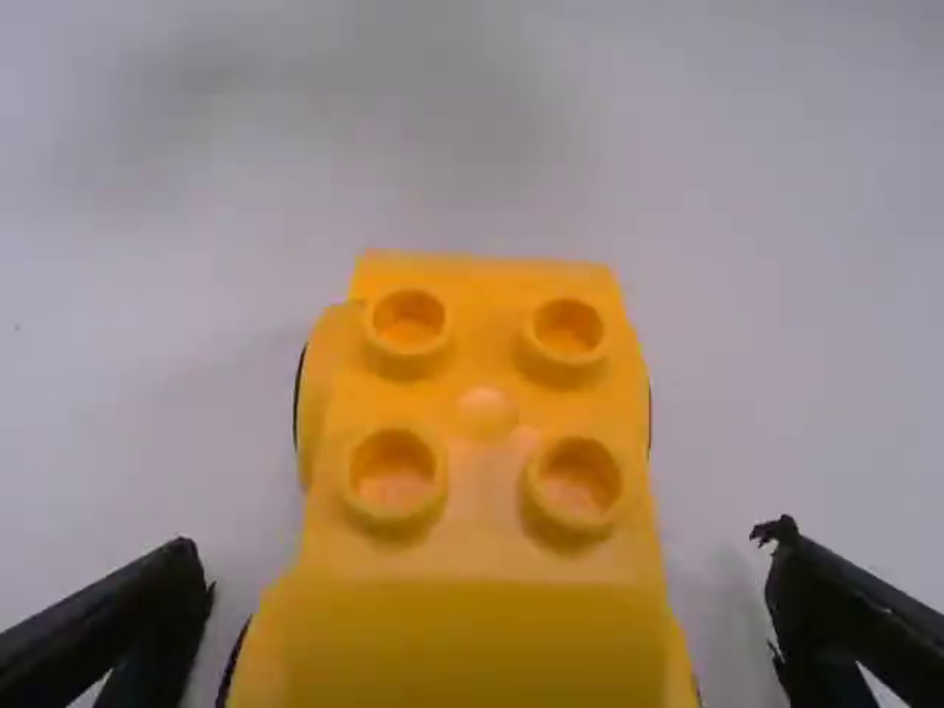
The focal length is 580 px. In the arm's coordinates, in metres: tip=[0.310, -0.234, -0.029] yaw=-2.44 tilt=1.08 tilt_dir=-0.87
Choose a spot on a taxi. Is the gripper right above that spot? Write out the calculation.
Taxi: at (481, 487)
Going straight down, the gripper lands at: (487, 568)
Offset right in the picture ≈ -0.001 m
Offset up in the picture ≈ -0.001 m
Picture right, in the arm's axes = (cos(yaw), sin(yaw)) = (cos(-2.44), sin(-2.44)) = (-0.764, -0.645)
Picture up, in the arm's axes = (-sin(yaw), cos(yaw)) = (0.645, -0.764)
Move = offset right × picture right + offset up × picture up = -0.001 × (-0.764, -0.645) + (-0.001) × (0.645, -0.764) = (0.000, 0.001) m
New position = tip + move = (0.310, -0.234) + (0.000, 0.001) = (0.310, -0.233) m
Distance to move = √(0.000² + 0.001²) = 0.001 m
Lined up (within 0.02 m)? 0.001 < 0.02, so yes
